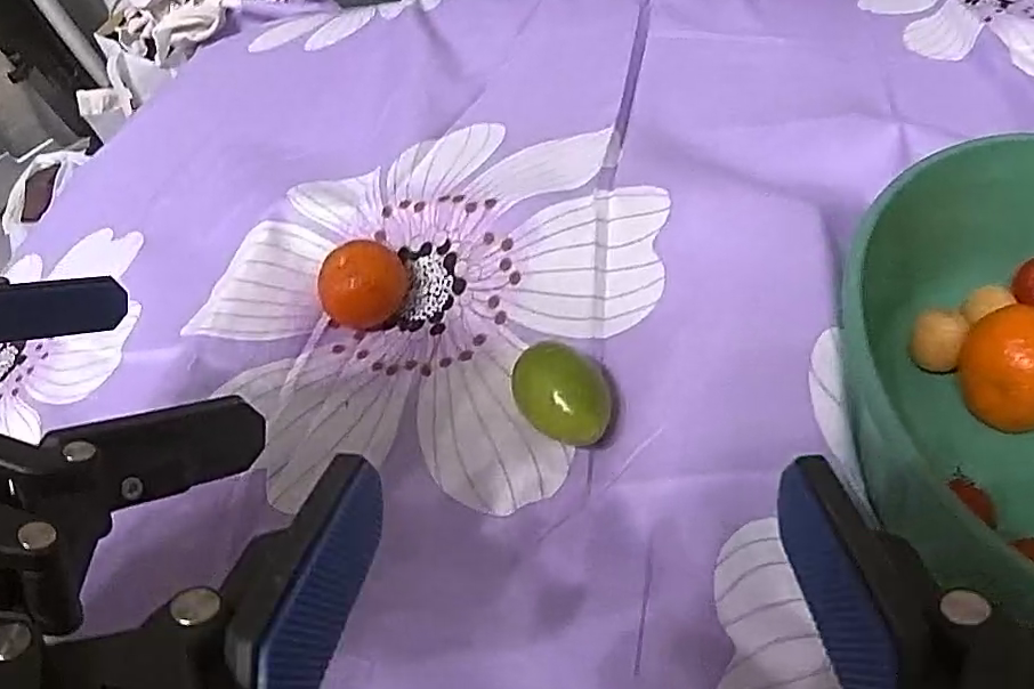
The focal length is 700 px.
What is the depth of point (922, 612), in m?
0.074
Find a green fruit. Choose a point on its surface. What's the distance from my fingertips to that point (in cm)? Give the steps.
Where the fingertips would meet: at (594, 481), depth ≈ 12.9 cm
Green fruit: at (563, 392), depth ≈ 24.9 cm
Ahead = object depth - fingertip depth = 24.9 - 12.9 = 12.0 cm
Right of the fingertips ≈ -1.0 cm
Down from the fingertips ≈ 0.1 cm
Straight-line distance = √(ahead² + right² + down²) = √(12.0² + (-1.0)² + 0.1²) = 12.0 cm
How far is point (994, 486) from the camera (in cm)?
21.3
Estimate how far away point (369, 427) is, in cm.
28.1
